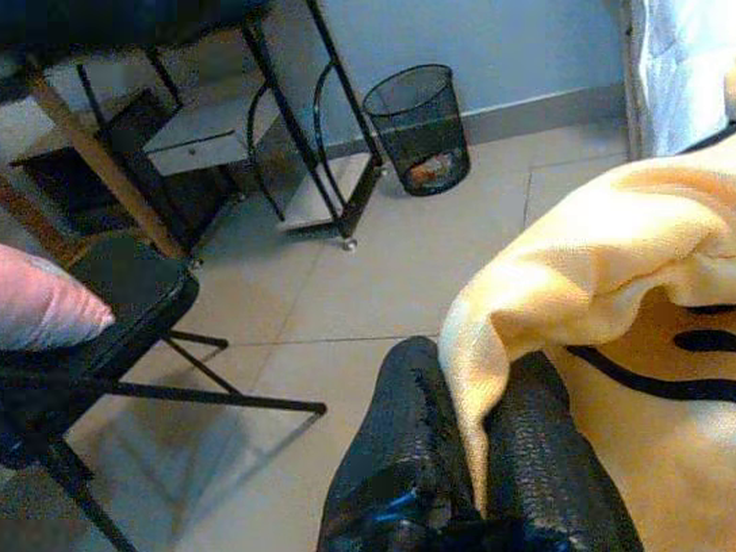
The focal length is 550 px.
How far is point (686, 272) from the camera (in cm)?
8.1
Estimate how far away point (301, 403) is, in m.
1.000
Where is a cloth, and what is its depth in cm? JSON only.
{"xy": [729, 474], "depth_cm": 9.1}
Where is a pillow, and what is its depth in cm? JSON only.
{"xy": [38, 310], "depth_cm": 78.9}
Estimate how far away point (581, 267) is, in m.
0.073
